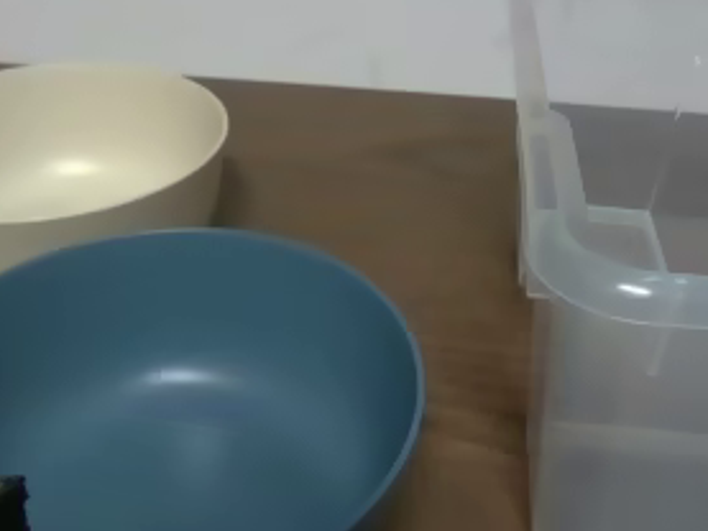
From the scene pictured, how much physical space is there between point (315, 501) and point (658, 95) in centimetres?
25.7

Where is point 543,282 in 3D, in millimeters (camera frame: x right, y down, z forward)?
(46, 4, 199)

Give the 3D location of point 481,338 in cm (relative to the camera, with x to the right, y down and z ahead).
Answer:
(5.8, 3.3, 37.5)

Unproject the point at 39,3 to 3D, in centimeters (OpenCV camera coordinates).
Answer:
(-22.0, -18.5, 58.9)

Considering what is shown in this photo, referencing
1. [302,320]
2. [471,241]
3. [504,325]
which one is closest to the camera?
[302,320]

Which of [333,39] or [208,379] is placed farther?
[333,39]

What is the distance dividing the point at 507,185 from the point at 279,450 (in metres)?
0.238

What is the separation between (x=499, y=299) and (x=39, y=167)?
264 mm

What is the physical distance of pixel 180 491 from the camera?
11.97 inches

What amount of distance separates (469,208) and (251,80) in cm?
22.0

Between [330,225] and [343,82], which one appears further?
[343,82]

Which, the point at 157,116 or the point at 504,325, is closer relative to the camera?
the point at 504,325

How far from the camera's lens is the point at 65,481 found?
0.306m

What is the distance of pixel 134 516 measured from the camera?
0.295 m

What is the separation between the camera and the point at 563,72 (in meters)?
0.400

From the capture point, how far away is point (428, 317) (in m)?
0.386

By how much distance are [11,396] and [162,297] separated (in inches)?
2.56

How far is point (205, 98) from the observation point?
42.8 cm

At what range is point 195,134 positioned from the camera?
43.7 centimetres

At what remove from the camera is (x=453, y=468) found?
31.4cm

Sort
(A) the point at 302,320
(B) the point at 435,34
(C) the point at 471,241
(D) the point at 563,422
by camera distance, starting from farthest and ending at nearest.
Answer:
(B) the point at 435,34 → (C) the point at 471,241 → (A) the point at 302,320 → (D) the point at 563,422

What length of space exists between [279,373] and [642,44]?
9.12 inches

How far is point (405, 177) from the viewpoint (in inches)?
19.32
